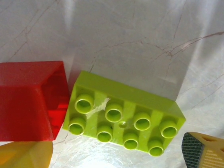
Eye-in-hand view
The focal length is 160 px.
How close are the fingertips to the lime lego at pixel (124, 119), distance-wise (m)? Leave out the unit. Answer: 0.015
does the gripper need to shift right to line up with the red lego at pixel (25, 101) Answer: no
